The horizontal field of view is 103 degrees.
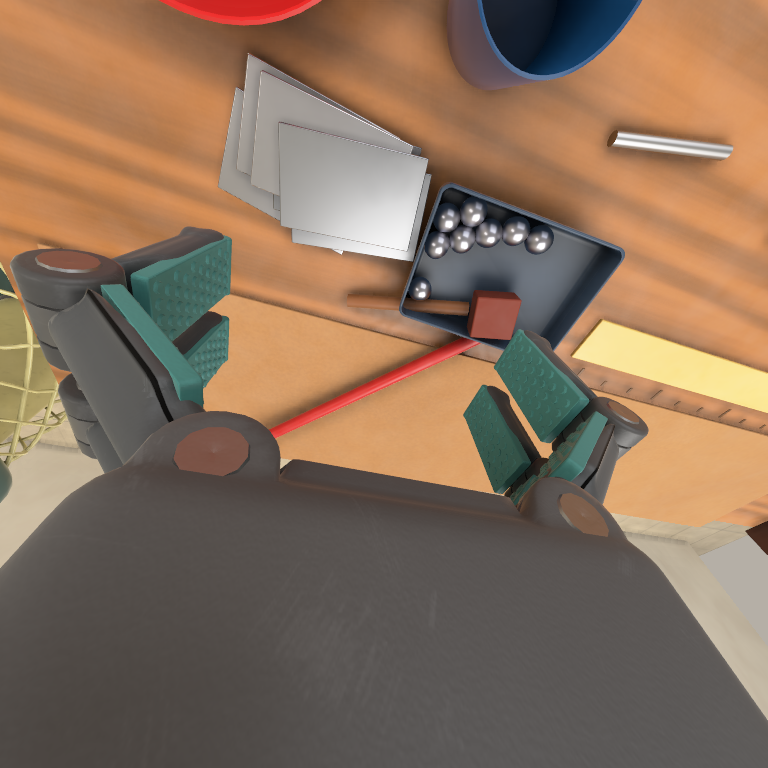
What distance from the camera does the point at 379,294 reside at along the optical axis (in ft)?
1.192

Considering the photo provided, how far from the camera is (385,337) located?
394 mm

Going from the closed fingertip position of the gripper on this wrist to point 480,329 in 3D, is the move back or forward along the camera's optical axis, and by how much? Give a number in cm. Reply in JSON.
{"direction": "forward", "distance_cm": 20.2}

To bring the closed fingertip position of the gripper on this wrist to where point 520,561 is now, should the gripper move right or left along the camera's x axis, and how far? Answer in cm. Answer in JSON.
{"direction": "right", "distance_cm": 2.2}

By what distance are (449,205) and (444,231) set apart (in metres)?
0.022

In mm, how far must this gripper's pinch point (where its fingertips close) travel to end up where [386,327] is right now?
270

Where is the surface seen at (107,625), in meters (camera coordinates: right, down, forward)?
(-0.020, 0.017, 0.022)

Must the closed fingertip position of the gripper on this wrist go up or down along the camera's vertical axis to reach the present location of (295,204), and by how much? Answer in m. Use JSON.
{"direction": "up", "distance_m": 0.153}

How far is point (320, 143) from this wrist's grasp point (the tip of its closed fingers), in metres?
0.235

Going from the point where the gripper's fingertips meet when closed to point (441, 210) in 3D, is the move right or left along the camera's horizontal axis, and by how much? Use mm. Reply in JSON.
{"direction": "right", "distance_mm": 60}

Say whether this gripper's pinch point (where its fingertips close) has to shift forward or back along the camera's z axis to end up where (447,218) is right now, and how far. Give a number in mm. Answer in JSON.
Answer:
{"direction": "forward", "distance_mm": 156}

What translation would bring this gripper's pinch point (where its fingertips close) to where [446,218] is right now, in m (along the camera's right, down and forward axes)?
(0.064, -0.138, 0.156)

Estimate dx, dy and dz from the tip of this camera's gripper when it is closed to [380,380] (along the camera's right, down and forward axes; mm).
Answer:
(1, 12, 290)

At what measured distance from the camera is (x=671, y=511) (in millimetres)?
701

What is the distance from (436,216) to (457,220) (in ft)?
0.067

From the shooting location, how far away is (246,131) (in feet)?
0.852

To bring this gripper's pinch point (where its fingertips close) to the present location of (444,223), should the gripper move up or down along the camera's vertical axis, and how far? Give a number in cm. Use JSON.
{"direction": "up", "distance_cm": 13.5}

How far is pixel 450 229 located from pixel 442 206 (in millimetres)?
21

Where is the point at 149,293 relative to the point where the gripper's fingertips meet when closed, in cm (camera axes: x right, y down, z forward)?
(-4.6, -0.3, -6.1)

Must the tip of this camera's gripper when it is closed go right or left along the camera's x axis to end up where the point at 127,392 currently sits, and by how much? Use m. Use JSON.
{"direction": "left", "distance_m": 0.033}
